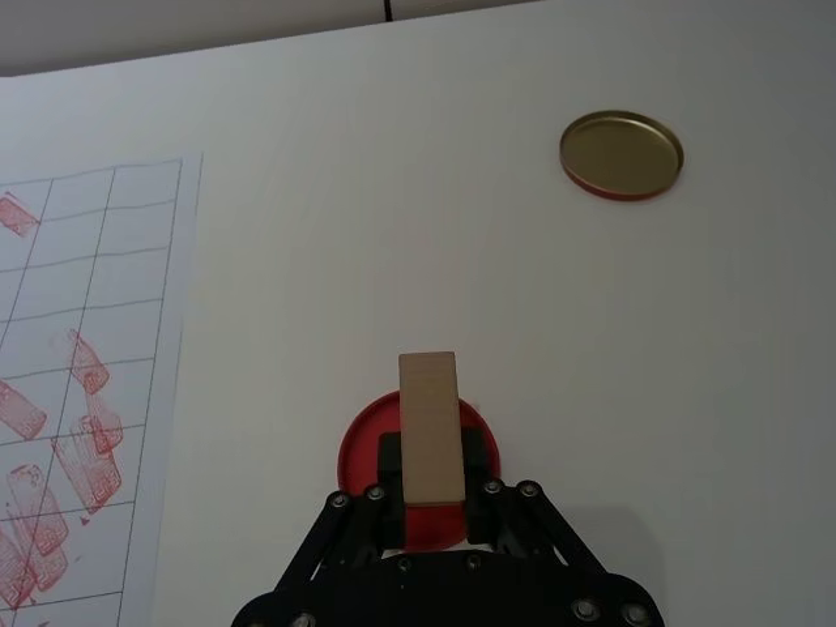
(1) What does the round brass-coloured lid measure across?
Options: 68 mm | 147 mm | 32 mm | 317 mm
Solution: 68 mm
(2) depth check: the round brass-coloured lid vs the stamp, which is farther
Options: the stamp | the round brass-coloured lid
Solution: the round brass-coloured lid
